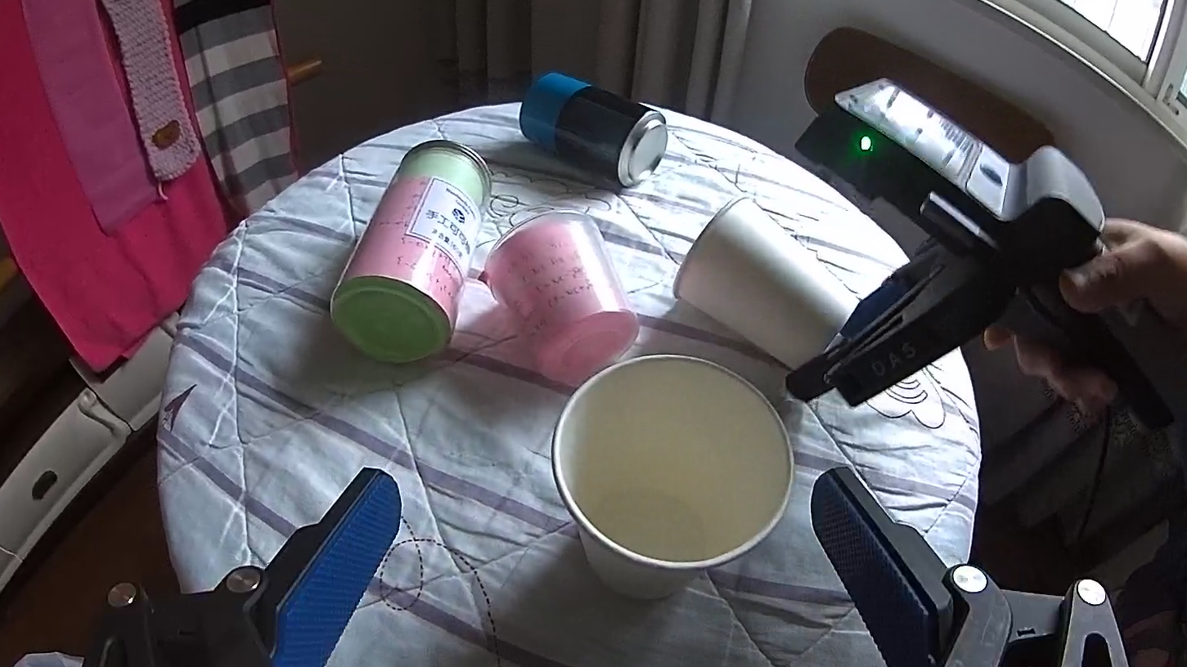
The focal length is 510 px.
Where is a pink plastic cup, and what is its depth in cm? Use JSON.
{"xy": [552, 271], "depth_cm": 24.4}
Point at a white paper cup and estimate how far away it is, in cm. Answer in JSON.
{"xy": [743, 271], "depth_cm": 24.8}
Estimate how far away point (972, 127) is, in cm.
57.8
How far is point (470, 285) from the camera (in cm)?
30.6
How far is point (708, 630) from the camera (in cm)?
18.3
